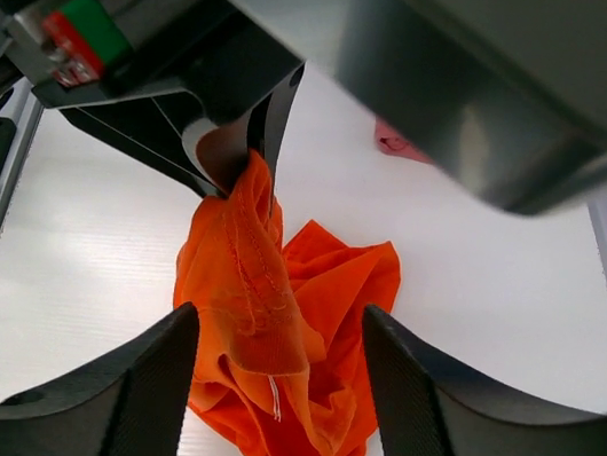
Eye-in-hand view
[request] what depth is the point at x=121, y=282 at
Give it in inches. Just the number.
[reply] 17.6
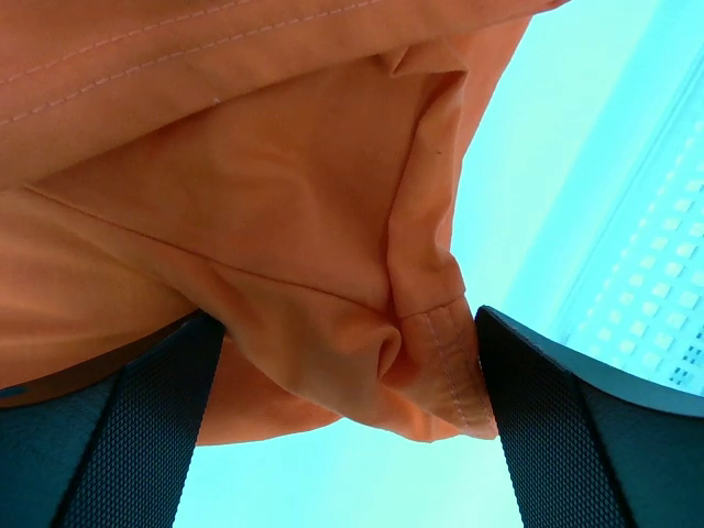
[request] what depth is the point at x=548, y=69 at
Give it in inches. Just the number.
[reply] 6.9
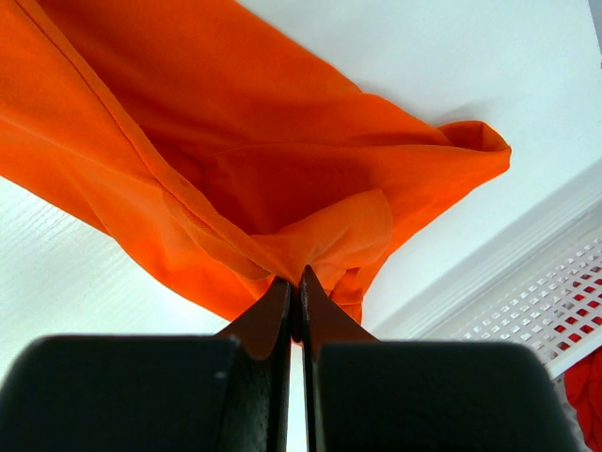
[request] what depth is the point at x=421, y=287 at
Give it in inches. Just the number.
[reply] 13.2
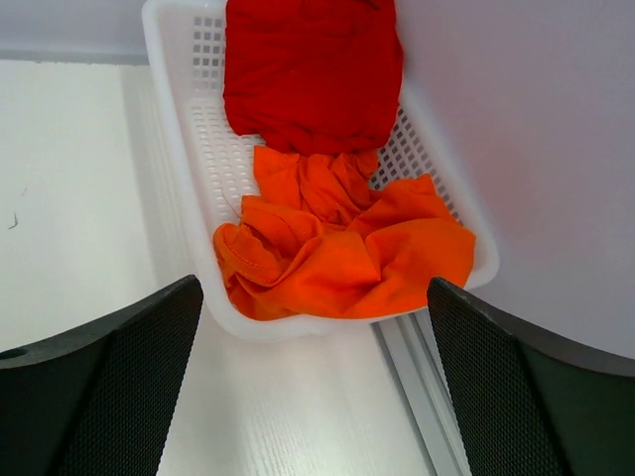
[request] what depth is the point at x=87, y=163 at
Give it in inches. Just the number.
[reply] 14.8
